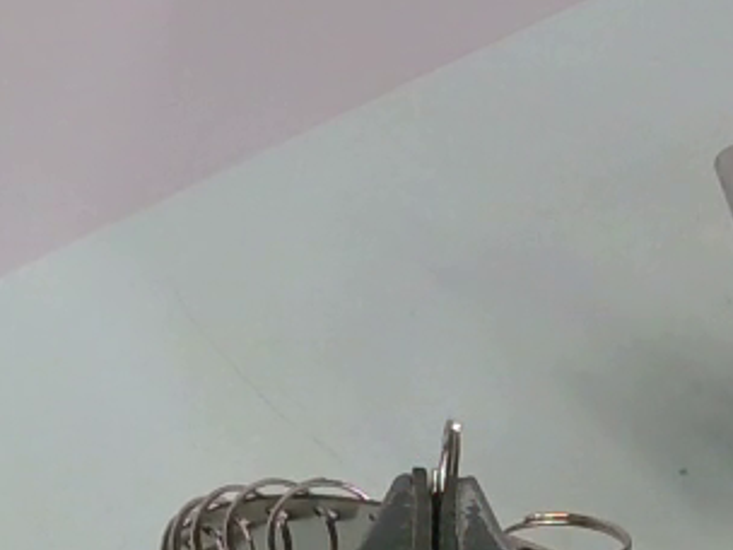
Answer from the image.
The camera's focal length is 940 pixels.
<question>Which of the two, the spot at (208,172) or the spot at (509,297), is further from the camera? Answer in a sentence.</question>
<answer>Checking the spot at (208,172) against the spot at (509,297), the farther from the camera turns out to be the spot at (208,172).</answer>
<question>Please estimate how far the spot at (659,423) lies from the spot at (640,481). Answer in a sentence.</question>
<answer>Between the spot at (659,423) and the spot at (640,481), the distance is 0.040 m.</answer>
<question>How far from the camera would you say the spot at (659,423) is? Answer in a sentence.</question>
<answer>In this image, the depth of the spot at (659,423) is roughly 0.485 m.</answer>
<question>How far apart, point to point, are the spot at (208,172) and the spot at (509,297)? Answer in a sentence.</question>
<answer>The actual distance between the spot at (208,172) and the spot at (509,297) is close to 0.300 m.</answer>
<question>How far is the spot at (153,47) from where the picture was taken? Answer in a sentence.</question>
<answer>Along the camera's viewing axis, the spot at (153,47) is 0.714 m out.</answer>
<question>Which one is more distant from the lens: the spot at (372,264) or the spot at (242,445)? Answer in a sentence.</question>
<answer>Ranking the spot at (372,264) and the spot at (242,445) by depth, the farther comes out as the spot at (372,264).</answer>
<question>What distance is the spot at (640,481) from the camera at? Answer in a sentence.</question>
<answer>Seen from the camera, the spot at (640,481) lies at a depth of 0.459 m.</answer>
